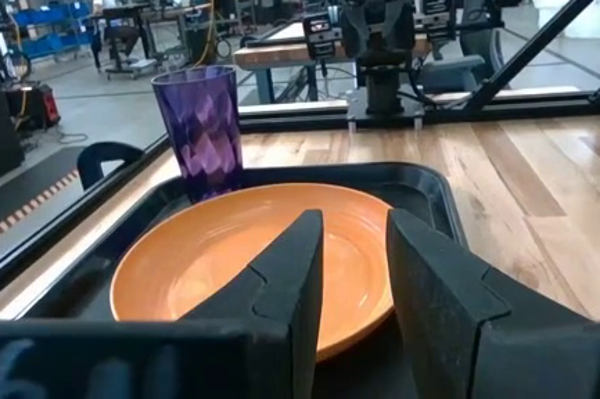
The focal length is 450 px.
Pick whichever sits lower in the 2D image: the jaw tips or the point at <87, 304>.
In the 2D image, the point at <87, 304> appears lower than the jaw tips.
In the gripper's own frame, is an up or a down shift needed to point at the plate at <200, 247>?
You'd move down.
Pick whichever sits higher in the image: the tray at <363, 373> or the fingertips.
The fingertips are higher in the image.
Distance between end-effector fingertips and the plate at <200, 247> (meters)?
approx 0.360 m
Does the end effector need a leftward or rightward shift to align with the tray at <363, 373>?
Right, judging by the image.
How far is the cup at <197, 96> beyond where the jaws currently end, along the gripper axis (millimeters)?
Something like 368 mm.
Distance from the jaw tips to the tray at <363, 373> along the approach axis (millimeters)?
126 mm ahead.
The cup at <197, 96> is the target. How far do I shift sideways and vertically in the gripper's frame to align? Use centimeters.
Shift 14.0 cm left and 4.9 cm down.
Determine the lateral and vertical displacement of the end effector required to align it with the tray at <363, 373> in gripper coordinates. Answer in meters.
Move 0.018 m right and 0.176 m down.
